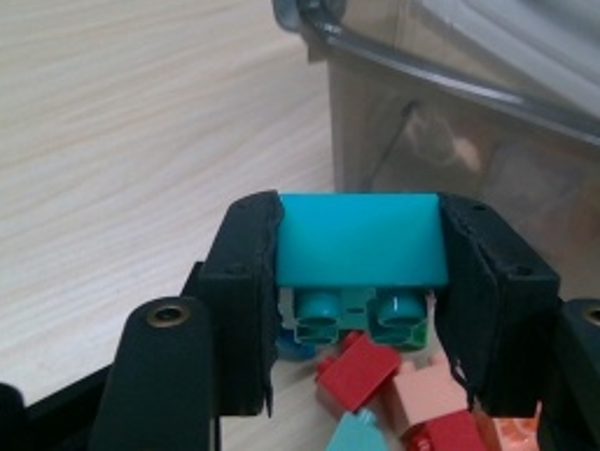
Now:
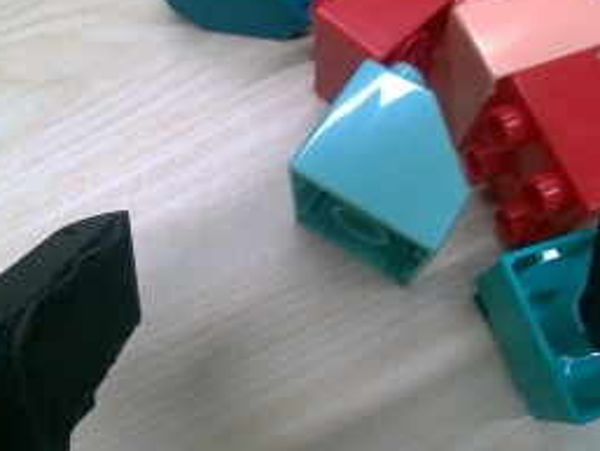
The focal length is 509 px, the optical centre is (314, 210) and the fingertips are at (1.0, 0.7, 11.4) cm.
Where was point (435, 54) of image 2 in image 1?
[384, 395]
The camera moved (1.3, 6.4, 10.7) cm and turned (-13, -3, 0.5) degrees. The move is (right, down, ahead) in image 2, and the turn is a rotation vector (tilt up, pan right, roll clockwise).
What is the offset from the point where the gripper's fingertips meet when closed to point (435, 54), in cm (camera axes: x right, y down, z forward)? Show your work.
Same point in image 1: (384, 395)
Lens distortion: small
Without the rotation = (384, 395) rotated by (13, 3, -0.5) degrees = (408, 273)
Parallax in y = 273 - 54 = 219 px
Pixels from centre = 273 - 210 = 63 px
Depth = (focal length * move down - pixels from centre * move ahead) / parallax = (509 * 6.4 - 63 * 10.7) / 219 = (3257.6 - 674.1) / 219 = 2583.5 / 219 = 11.8 cm
Right of the camera = (x - centre x) * depth / focal length = (435 - 314) * 11.8 / 509 = 2.8 cm
Down from the camera = (y - centre y) * depth / focal length = (54 - 210) * 11.8 / 509 = -3.6 cm
From the fingertips = (right, down, depth) - fingertips = (2.8, -3.6, 11.8) - (1.0, 0.7, 11.4) = (1.8, -4.3, 0.4) cm
Would closing now pinch that exact spot? no
